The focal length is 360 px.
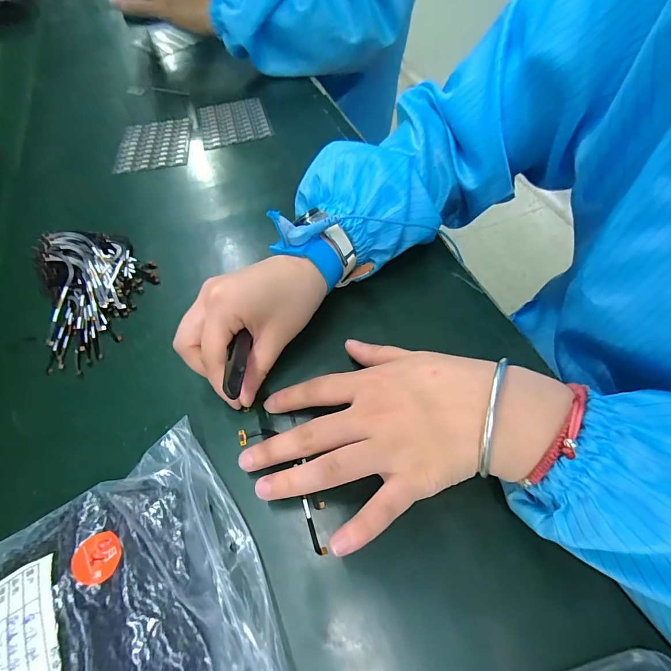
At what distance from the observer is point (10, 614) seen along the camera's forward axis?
0.17 metres

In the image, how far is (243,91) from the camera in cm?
55.0

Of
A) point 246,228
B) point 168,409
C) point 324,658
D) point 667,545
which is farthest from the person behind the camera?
point 246,228

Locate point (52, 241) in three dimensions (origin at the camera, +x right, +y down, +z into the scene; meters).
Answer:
(-0.245, -0.081, 0.303)

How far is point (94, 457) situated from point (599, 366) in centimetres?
33.8

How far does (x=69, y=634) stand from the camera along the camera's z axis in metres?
0.16

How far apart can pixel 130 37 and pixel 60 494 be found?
2.532 ft

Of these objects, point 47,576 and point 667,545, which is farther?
point 47,576

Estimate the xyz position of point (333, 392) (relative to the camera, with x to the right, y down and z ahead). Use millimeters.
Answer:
(-2, 34, 210)

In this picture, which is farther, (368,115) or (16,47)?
(16,47)

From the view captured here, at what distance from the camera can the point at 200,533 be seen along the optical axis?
0.18 metres

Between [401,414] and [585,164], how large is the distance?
0.615ft

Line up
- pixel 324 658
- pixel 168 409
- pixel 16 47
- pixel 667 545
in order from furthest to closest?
pixel 16 47, pixel 168 409, pixel 324 658, pixel 667 545

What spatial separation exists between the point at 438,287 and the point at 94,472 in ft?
0.89

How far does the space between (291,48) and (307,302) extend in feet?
1.34

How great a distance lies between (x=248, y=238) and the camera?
329mm

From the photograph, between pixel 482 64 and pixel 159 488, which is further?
pixel 482 64

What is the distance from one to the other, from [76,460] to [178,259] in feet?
0.57

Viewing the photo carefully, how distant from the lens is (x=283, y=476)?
18.4 centimetres

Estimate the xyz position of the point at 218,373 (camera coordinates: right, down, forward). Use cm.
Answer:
(-7.1, 2.3, 21.5)

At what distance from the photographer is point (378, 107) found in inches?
23.53

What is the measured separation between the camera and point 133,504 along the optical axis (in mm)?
189

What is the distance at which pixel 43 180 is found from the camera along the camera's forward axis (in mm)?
378
